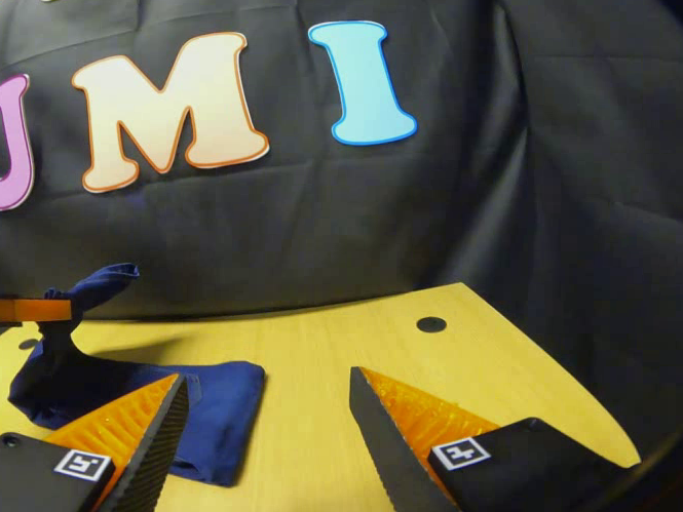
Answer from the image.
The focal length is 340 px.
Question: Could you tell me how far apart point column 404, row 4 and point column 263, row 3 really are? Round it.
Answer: 0.31 m

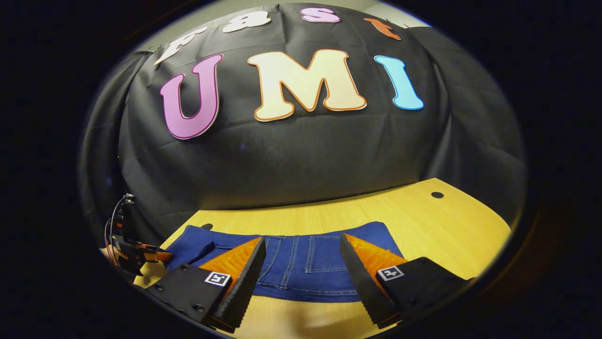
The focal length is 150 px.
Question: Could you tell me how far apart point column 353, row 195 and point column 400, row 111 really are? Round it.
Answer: 0.41 m

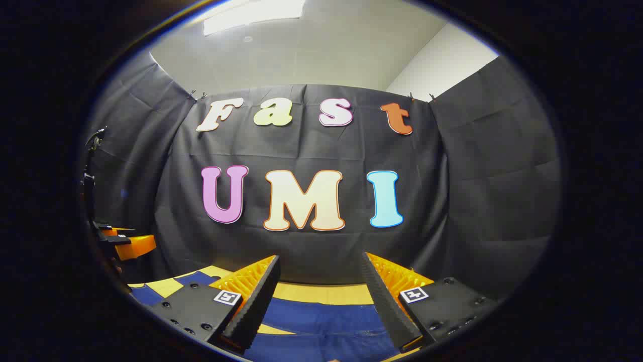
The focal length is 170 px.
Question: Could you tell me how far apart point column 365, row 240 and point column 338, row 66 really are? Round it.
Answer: 1.90 m

